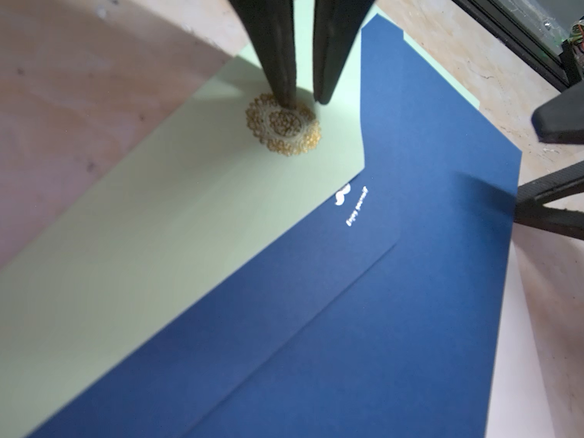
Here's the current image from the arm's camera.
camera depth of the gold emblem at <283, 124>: 9.0 centimetres
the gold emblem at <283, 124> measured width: 1.6 centimetres
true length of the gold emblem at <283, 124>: 2.7 centimetres
